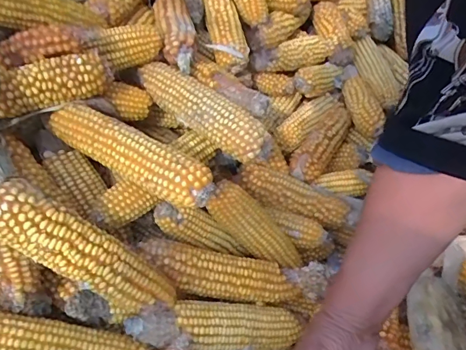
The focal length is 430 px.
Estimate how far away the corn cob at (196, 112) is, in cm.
48.5
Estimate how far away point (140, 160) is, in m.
0.396
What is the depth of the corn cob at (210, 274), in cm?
45.8
